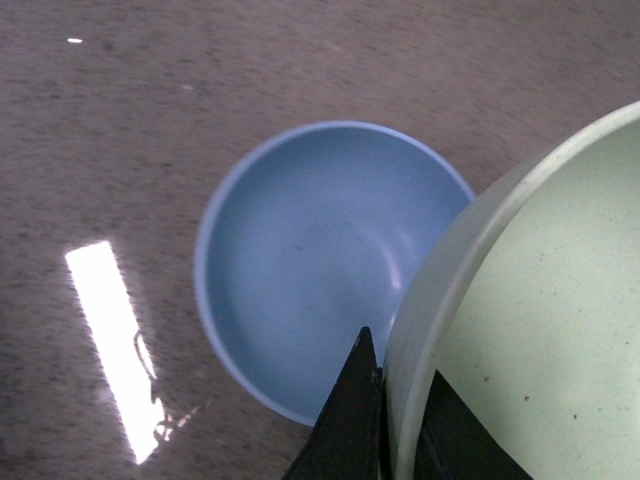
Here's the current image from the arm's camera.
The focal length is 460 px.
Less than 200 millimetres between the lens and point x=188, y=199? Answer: No.
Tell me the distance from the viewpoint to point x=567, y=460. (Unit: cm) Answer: 13.5
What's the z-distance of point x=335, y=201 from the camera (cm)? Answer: 23.2
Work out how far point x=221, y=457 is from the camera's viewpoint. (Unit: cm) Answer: 21.4
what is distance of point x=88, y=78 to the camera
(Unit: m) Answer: 0.241
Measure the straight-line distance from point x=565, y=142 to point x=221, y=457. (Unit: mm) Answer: 205
